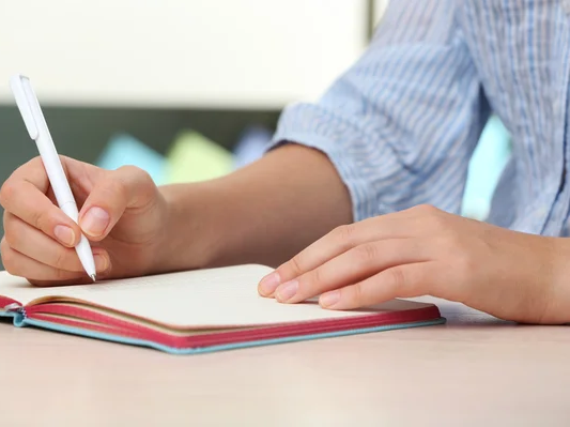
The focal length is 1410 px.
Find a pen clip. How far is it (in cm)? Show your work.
Pixel: (26, 103)
Edges: (18, 75), (35, 138)
Apparent size = √((35 − 18)² + (138 − 75)²) = 65 px
Real size ≈ 4.1 cm
Distance from the camera = focal length × real size ÷ apparent size = 1410 × 4.1 ÷ 65 = 88.9 cm
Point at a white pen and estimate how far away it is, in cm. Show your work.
Pixel: (49, 161)
Edges: (17, 75), (94, 280)
Apparent size = √((94 − 17)² + (280 − 75)²) = 219 px
Real size ≈ 13.6 cm
Distance from the camera = focal length × real size ÷ apparent size = 1410 × 13.6 ÷ 219 = 87.6 cm
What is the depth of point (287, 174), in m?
1.069
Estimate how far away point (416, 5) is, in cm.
117.1
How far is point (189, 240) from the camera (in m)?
0.966
